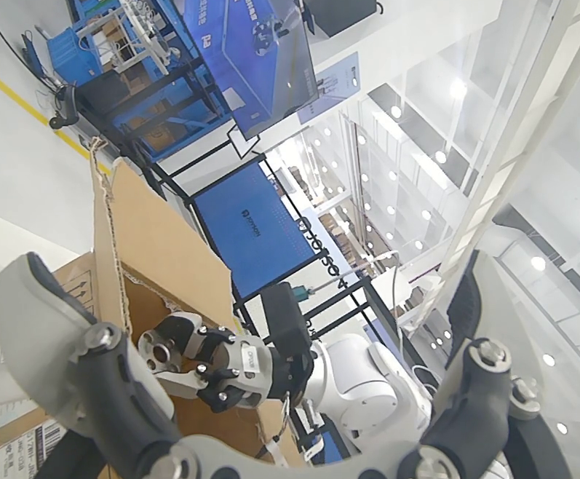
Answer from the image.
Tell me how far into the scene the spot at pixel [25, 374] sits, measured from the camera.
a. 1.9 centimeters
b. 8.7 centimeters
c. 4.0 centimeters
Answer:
b. 8.7 centimeters
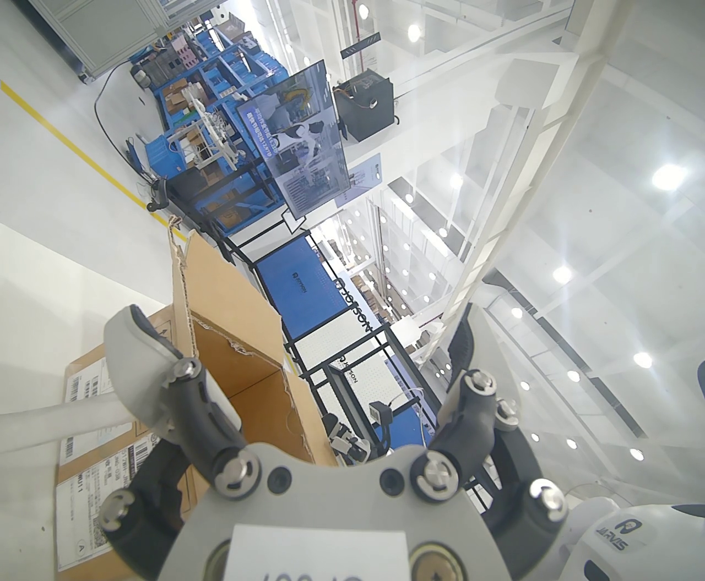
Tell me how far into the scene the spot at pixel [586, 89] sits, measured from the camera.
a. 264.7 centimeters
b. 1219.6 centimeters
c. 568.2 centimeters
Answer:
a. 264.7 centimeters
